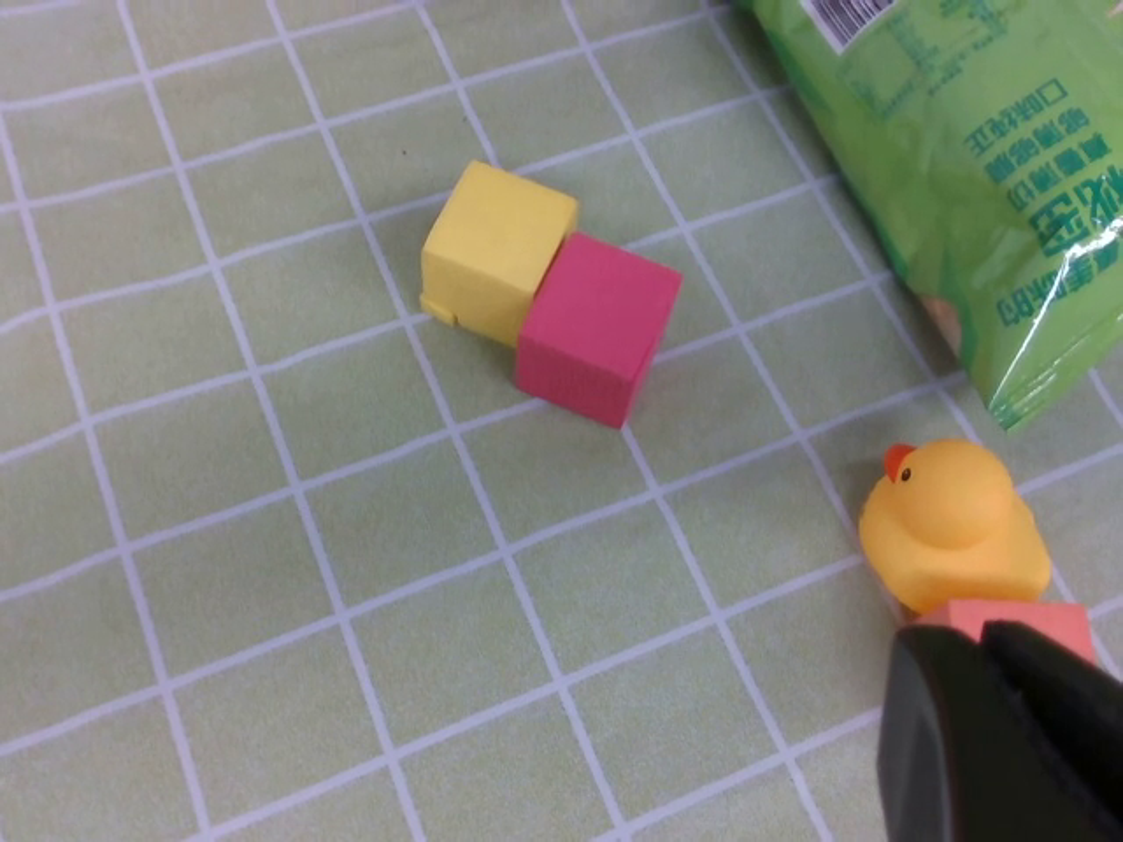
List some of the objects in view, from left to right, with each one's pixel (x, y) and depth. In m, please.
yellow block: [493, 241]; 0.310 m
yellow rubber duck: [944, 521]; 0.282 m
green plastic package: [979, 142]; 0.313 m

